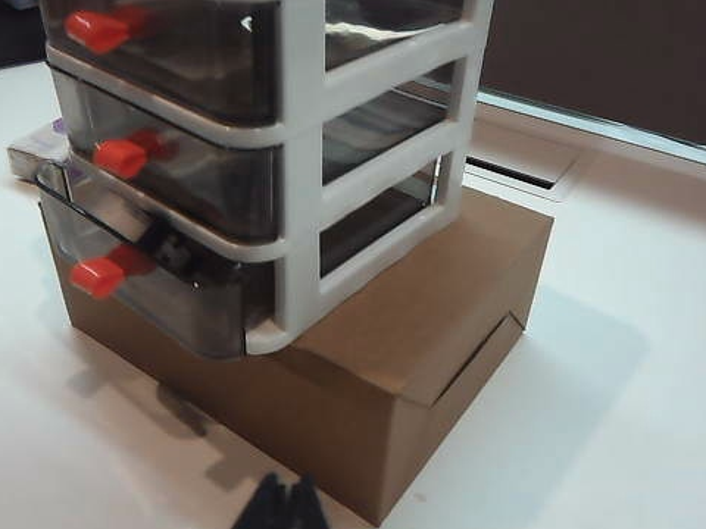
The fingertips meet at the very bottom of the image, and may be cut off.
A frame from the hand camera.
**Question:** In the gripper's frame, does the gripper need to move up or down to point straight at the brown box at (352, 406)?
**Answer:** Down

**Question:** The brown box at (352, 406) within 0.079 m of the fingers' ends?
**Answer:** No

